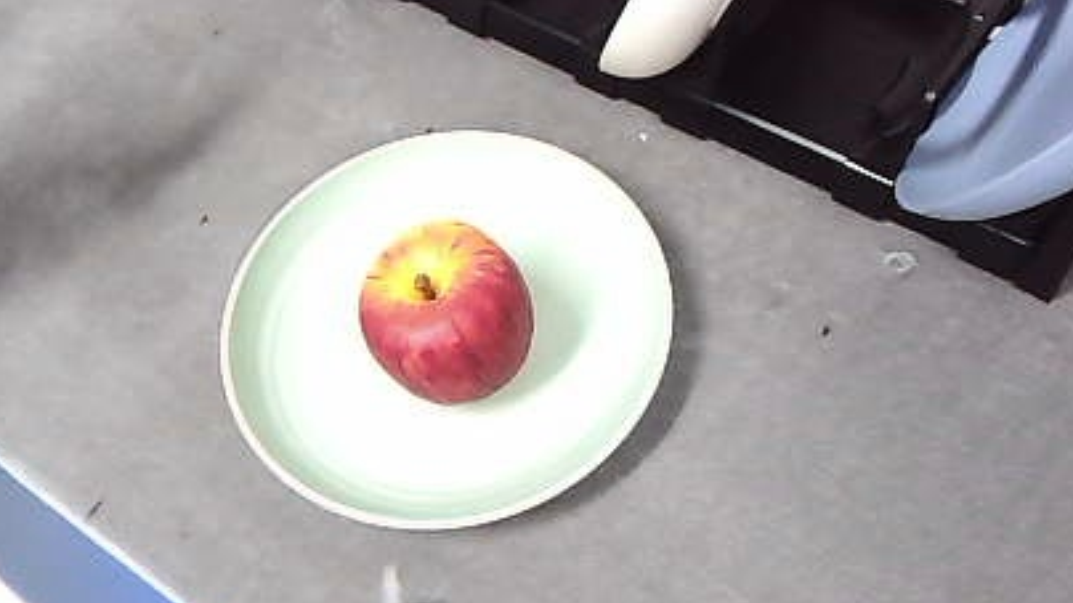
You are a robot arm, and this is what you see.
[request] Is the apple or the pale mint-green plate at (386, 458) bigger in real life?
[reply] The pale mint-green plate
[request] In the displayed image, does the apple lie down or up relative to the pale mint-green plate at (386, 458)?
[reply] Up
